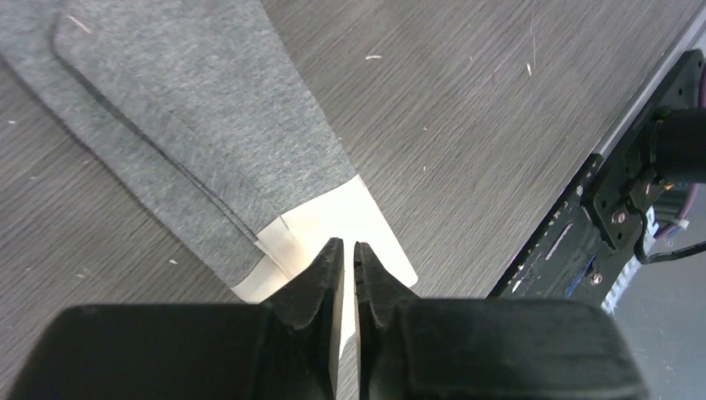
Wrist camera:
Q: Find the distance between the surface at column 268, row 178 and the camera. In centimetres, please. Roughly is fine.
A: about 17cm
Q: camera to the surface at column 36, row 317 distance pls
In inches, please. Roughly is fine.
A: about 6in
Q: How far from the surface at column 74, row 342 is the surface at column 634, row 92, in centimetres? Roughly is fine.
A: about 40cm
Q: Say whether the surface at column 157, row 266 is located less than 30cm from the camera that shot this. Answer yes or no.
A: yes
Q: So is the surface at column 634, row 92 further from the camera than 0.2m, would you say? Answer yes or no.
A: yes
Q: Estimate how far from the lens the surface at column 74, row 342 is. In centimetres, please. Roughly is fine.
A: about 3cm
